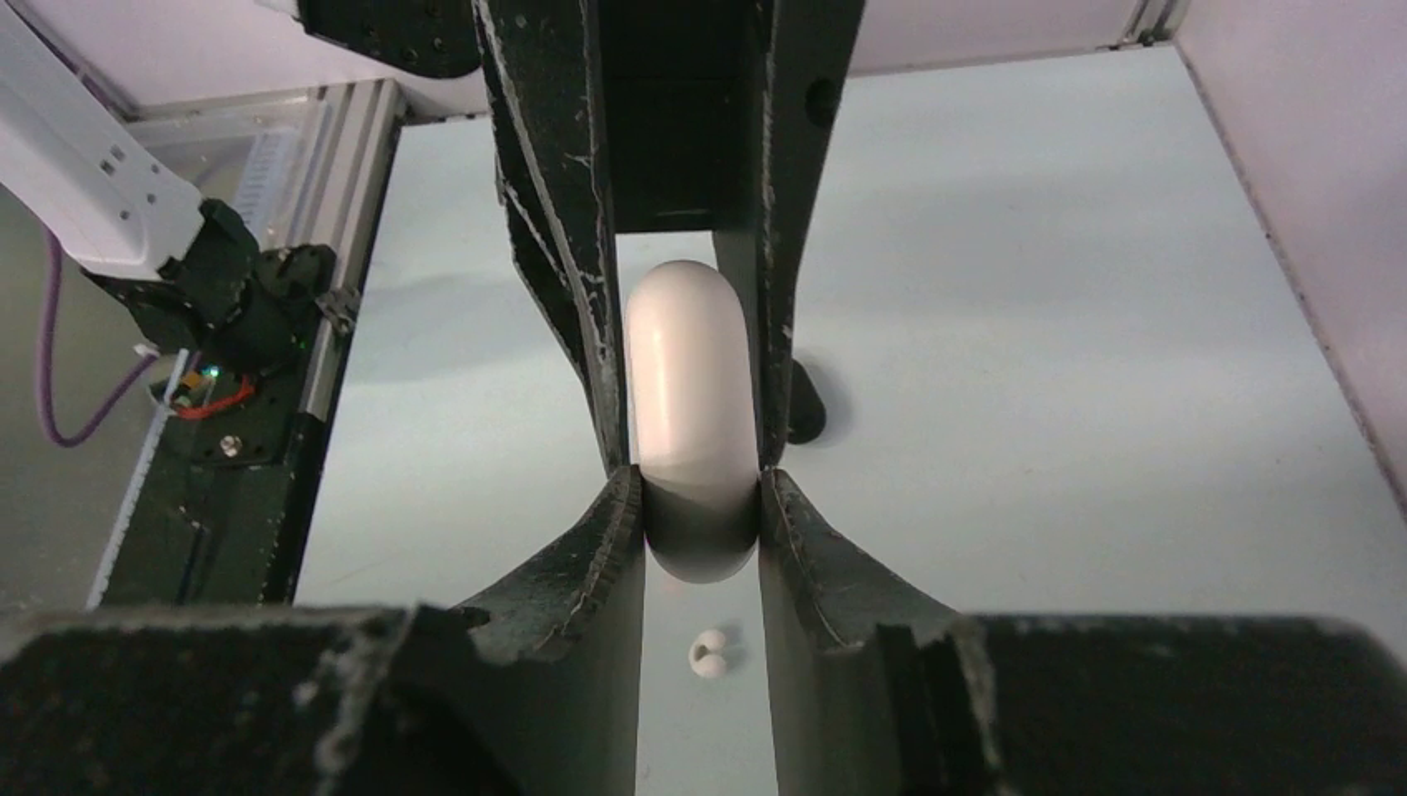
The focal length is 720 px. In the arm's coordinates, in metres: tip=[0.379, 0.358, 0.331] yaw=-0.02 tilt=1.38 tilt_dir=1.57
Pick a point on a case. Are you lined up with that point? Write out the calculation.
Case: at (694, 398)
Spot straight below the gripper: (706, 482)
Offset right in the picture ~ 0.000 m
Offset up in the picture ~ 0.009 m
Picture right, in the arm's axes = (cos(yaw), sin(yaw)) = (cos(-0.02), sin(-0.02)) = (1.000, -0.020)
Picture up, in the arm's axes = (-sin(yaw), cos(yaw)) = (0.020, 1.000)
Move = offset right * picture right + offset up * picture up = 0.000 * (1.000, -0.020) + 0.009 * (0.020, 1.000) = (0.000, 0.009) m
New position = tip + move = (0.379, 0.358) + (0.000, 0.009) = (0.379, 0.367) m
Length of the move = sqrt(0.000**2 + 0.009**2) = 0.009 m
Lined up (within 0.02 m)? 0.009 < 0.02, so yes
